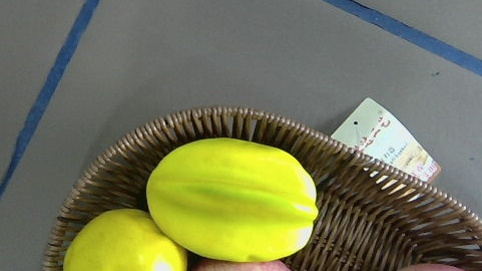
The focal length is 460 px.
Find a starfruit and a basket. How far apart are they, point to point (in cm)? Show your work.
Starfruit: at (233, 199), depth ≈ 25.9 cm
Basket: at (385, 221), depth ≈ 31.7 cm
Offset in the image plane ≈ 11.2 cm
Depth offset = 31.7 - 25.9 = 5.8 cm
Distance = sqrt(offset in the image plane^2 + depth offset^2) = sqrt(11.2^2 + 5.8^2) = 12.6 cm
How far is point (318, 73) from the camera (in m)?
0.331
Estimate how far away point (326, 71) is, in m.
0.330
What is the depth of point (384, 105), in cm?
32.8
